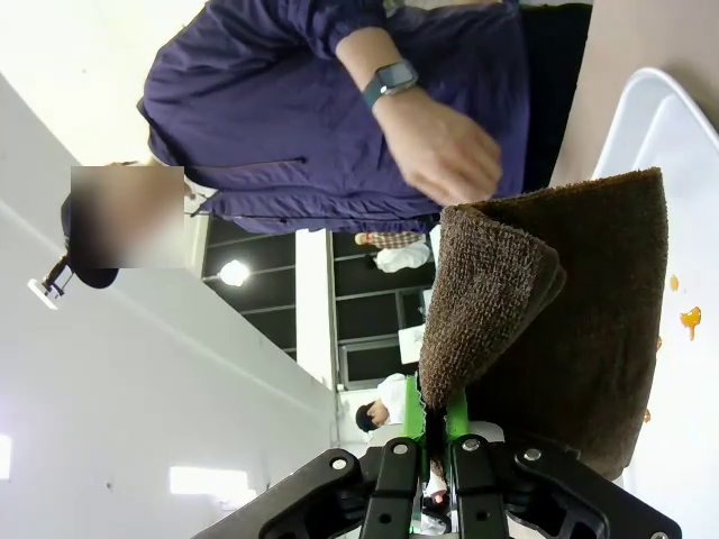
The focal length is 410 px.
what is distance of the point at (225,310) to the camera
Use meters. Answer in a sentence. It's 3.37 m away.
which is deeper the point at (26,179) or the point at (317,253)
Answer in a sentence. The farther one is the point at (317,253).
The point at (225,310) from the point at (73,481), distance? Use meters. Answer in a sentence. It comes to 2.08 m.
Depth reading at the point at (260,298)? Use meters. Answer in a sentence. That's 6.29 m.
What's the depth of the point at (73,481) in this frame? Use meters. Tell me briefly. 1.41 m from the camera.
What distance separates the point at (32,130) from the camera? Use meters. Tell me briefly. 1.47 m.
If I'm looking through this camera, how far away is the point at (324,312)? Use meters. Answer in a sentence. It's about 6.25 m away.
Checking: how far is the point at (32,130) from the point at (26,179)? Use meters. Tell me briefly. Approximately 0.27 m.
